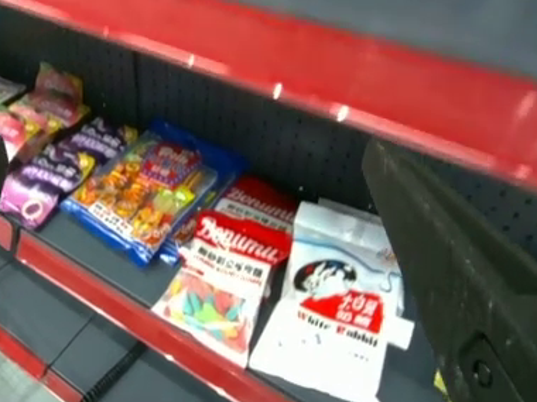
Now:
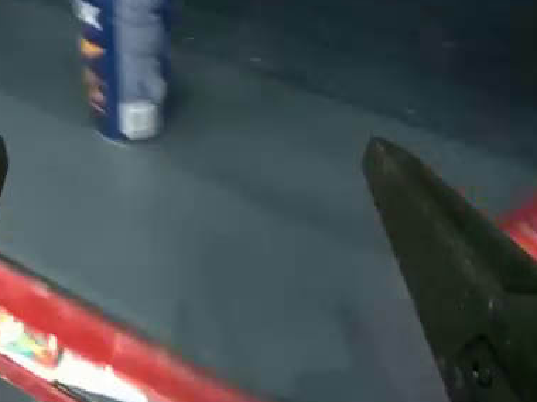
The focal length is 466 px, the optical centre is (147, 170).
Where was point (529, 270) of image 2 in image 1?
on the gripper
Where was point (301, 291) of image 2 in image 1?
out of view
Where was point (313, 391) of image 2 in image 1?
out of view
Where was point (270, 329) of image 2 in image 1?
out of view
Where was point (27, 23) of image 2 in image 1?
out of view
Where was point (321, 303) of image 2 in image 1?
out of view
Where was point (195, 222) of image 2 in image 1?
out of view
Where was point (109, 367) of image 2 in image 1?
out of view
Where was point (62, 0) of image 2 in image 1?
out of view
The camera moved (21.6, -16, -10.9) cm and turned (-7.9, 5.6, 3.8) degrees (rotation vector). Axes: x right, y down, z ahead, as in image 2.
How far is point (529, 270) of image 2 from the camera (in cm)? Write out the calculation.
Same point in image 1: it moves with the camera, so can't triangulate
Depth by eye ≈ 7.9 cm
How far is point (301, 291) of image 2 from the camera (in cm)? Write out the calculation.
Same point in image 1: out of view, so can't triangulate
Depth by eye ≈ 31.9 cm
